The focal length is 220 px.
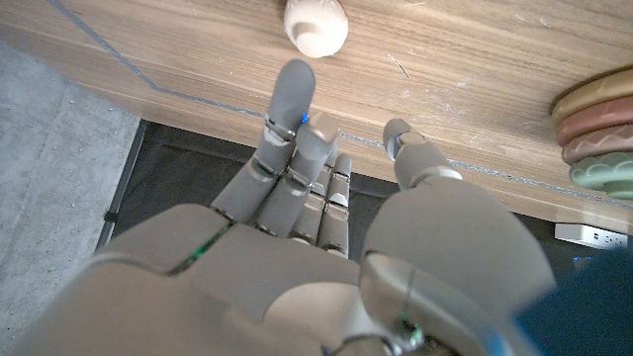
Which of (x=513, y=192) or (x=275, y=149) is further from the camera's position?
(x=513, y=192)

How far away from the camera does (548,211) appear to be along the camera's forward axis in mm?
581

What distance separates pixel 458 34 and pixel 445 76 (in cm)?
4.7

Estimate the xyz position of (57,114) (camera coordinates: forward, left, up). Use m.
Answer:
(0.453, 0.538, 0.135)

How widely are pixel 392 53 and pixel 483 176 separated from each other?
0.364 m

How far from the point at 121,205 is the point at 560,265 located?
1297 mm

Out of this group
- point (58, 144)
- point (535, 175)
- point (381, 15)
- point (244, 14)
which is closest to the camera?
point (381, 15)

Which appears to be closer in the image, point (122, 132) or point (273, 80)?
point (273, 80)

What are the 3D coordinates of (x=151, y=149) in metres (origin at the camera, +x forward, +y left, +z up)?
(0.639, 0.487, 0.096)

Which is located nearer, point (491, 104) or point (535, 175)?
point (491, 104)

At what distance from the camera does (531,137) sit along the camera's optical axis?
27.3 cm

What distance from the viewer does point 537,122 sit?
0.240m

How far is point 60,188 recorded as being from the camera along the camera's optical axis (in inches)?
19.30

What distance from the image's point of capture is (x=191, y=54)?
0.269 meters

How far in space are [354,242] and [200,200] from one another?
449 mm

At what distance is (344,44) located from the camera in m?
0.199

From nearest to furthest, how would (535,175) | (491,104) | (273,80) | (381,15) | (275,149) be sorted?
(275,149) → (381,15) → (491,104) → (273,80) → (535,175)

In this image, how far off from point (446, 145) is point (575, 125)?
16.1 cm

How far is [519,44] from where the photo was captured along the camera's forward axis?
161 mm

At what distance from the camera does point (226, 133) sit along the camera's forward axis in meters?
0.570

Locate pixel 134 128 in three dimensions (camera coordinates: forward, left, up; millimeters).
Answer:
(635, 535, 153)

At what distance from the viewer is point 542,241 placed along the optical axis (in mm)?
677

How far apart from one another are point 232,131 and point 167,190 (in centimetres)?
27.6
